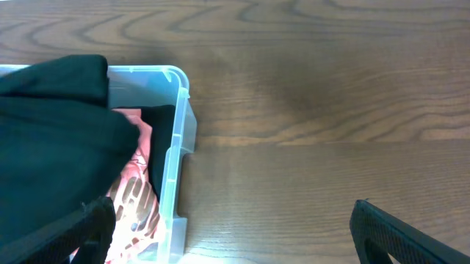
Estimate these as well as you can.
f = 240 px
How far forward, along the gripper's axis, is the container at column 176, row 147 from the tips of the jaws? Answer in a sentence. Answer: Depth-wise, along the approach, the container at column 176, row 147 lies in front of the fingers by 0.162 meters.
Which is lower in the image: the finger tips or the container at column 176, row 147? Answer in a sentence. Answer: The finger tips are lower in the image.
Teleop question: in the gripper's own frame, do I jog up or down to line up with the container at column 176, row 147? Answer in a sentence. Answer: To aim directly at the container at column 176, row 147, the end effector must shift, in its own frame, down.
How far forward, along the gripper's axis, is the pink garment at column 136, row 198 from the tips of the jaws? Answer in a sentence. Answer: Depth-wise, along the approach, the pink garment at column 136, row 198 lies in front of the fingers by 0.169 meters.
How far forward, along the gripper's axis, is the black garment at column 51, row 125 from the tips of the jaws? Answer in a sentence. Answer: Depth-wise, along the approach, the black garment at column 51, row 125 lies in front of the fingers by 0.185 meters.
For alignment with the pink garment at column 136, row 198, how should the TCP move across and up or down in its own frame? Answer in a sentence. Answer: The in-plane displacement from the gripper axis to the pink garment at column 136, row 198 amounts to 0.125 meters to the left and 0.134 meters down.
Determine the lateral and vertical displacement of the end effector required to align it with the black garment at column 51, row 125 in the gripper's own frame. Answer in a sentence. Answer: In the end effector's frame, pointing the fingers straight at the black garment at column 51, row 125 calls for a shift of 0.218 meters to the left and 0.040 meters down.
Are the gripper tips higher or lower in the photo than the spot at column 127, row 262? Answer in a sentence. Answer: In the photo, the gripper tips appear higher than the spot at column 127, row 262.
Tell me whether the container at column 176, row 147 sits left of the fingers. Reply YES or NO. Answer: YES.
